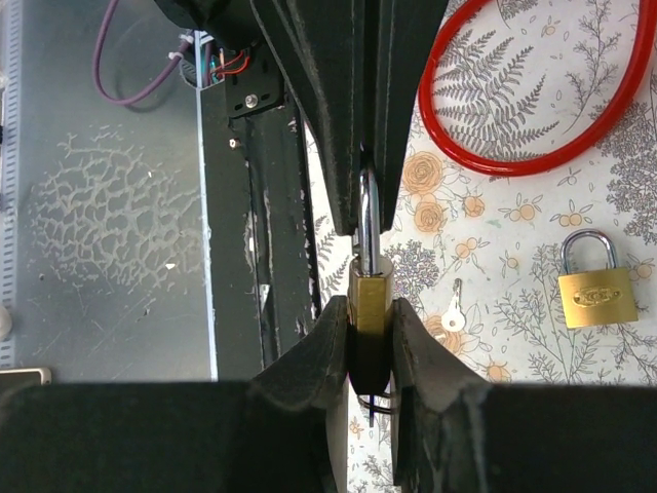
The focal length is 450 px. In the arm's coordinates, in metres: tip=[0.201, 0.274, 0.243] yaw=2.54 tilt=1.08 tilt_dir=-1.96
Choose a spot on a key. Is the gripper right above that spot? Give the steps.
Key: pixel (453, 320)
Spot straight below the gripper: (484, 317)
Offset right in the image ≈ -0.025 m
Offset up in the image ≈ -0.002 m
Image right, in the arm's axes = (cos(yaw), sin(yaw)) = (cos(2.54), sin(2.54)) = (-0.824, 0.566)
Image up, in the arm's axes = (-sin(yaw), cos(yaw)) = (-0.566, -0.824)
Move = offset right × image right + offset up × image up = -0.025 × (-0.824, 0.566) + (-0.002) × (-0.566, -0.824) = (0.022, -0.013) m
Goal = tip + move = (0.201, 0.274) + (0.022, -0.013) = (0.223, 0.261) m
Distance to move = √(0.022² + (-0.013)²) = 0.026 m
Lined up (within 0.02 m)? 0.026 ≥ 0.02, so no
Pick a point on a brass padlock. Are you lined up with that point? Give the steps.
Brass padlock: pixel (598, 302)
Spot straight below the gripper: (484, 317)
Offset right in the image ≈ 0.084 m
Offset up in the image ≈ 0.009 m
Image right, in the arm's axes = (cos(yaw), sin(yaw)) = (cos(2.54), sin(2.54)) = (-0.824, 0.566)
Image up, in the arm's axes = (-sin(yaw), cos(yaw)) = (-0.566, -0.824)
Move = offset right × image right + offset up × image up = 0.084 × (-0.824, 0.566) + 0.009 × (-0.566, -0.824) = (-0.074, 0.040) m
Goal = tip + move = (0.201, 0.274) + (-0.074, 0.040) = (0.127, 0.314) m
Distance to move = √((-0.074)² + 0.040²) = 0.084 m
Lined up (within 0.02 m)? 0.084 ≥ 0.02, so no
